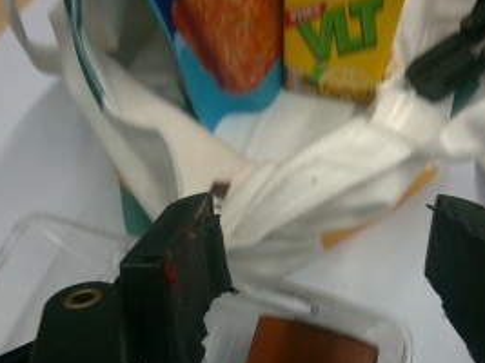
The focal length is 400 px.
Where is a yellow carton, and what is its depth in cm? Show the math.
Location: (338, 24)
Edges: (284, 47), (389, 47)
Span in pixels = 389 - 284 = 105 px
Physical span ~ 6.3 cm
Depth = focal length * physical span / span in pixels = 400 * 6.3 / 105 = 24.0 cm
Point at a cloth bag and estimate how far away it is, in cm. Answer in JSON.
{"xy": [320, 160], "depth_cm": 17.0}
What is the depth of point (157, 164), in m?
0.160
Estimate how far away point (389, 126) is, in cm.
22.9
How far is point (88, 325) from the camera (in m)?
0.062
